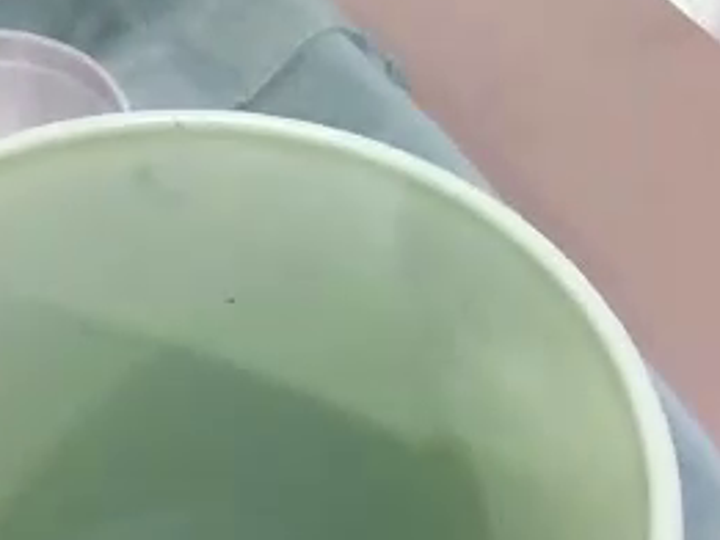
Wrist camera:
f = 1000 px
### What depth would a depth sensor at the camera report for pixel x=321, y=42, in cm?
34 cm.

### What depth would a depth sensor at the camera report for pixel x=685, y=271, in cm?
32 cm.

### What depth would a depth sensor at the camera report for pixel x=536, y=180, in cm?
34 cm.

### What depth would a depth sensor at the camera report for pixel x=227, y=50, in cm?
36 cm.

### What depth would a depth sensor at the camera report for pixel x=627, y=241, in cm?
32 cm.

